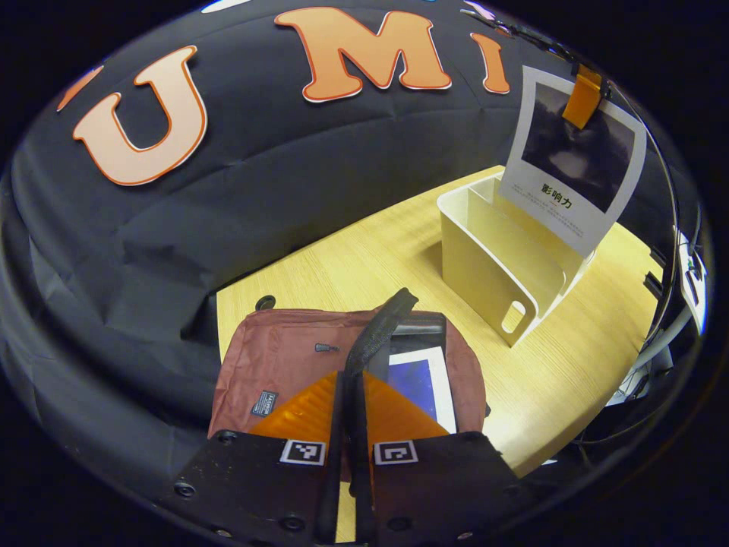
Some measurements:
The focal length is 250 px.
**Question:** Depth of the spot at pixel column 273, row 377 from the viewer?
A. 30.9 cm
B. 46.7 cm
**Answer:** A

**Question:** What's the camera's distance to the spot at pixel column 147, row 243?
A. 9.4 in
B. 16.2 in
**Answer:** B

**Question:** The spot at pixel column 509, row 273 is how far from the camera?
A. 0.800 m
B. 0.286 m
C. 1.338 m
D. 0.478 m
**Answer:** B

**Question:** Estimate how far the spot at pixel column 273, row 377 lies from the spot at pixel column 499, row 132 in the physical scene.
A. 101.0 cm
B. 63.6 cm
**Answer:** A

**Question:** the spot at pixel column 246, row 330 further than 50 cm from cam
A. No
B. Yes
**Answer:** A

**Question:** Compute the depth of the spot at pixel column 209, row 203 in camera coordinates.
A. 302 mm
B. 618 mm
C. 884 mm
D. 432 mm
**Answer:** D

